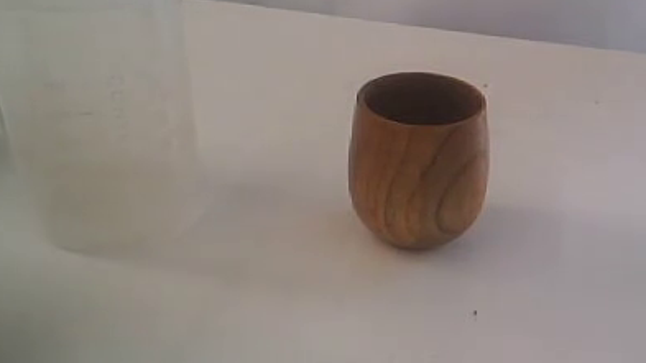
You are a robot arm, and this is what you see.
Prompt: Any idea how wide the wooden cup is in cm?
Response: 7.1 cm

Prompt: How far from the camera would you say the wooden cup is in cm?
Response: 39.6 cm

